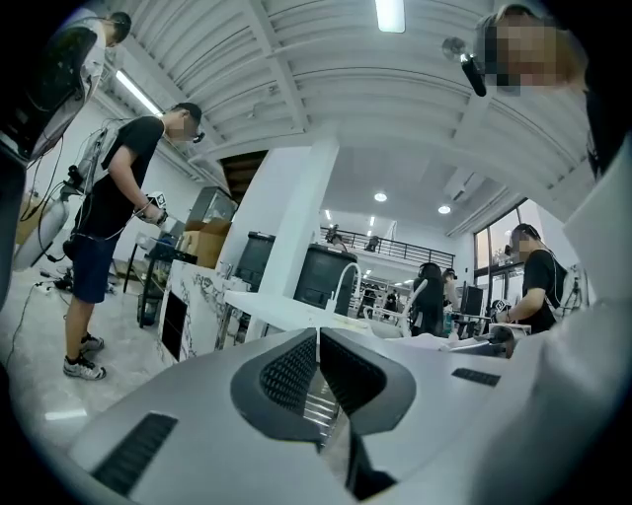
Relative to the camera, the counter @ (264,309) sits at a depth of 62.4 centimeters.
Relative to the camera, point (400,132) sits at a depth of 128.5 centimeters.
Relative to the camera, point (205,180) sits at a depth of 312.2 centimeters.
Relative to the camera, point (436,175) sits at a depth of 385.5 centimeters.
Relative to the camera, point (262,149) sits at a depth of 203.1 centimeters.
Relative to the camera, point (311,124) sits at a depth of 167.0 centimeters.
